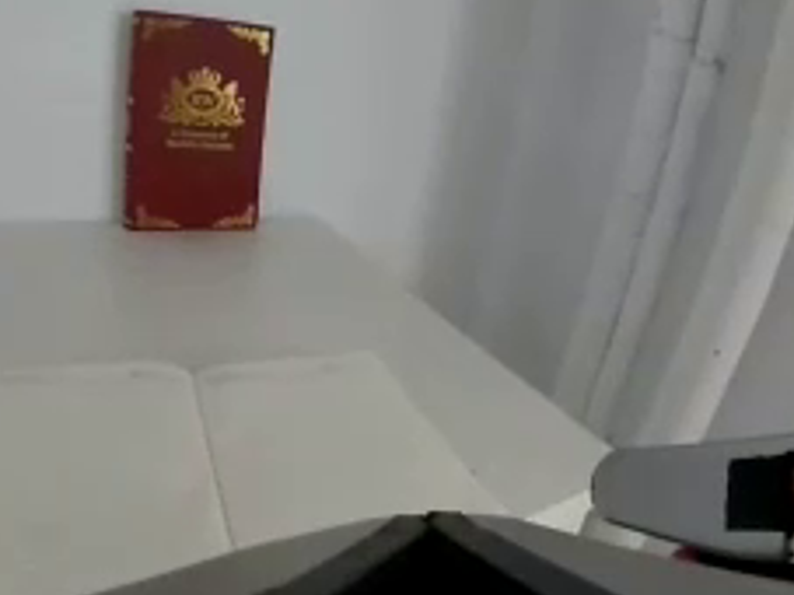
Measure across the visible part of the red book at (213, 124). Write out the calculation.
Actual size ≈ 17.1 cm
Edges: (126, 119), (262, 127)
Size in the image = sqrt((262 - 126)^2 + (127 - 119)^2) = 136 px
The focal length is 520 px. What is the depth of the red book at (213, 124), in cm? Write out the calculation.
Distance from the camera = focal length * actual size / size in the image = 520 * 17.1 / 136 = 65.4 cm
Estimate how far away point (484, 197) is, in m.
0.962
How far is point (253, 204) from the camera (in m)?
0.695
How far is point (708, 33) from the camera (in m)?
0.589
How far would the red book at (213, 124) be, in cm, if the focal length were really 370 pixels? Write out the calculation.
Distance from the camera = focal length * actual size / size in the image = 370 * 17.1 / 136 = 46.5 cm
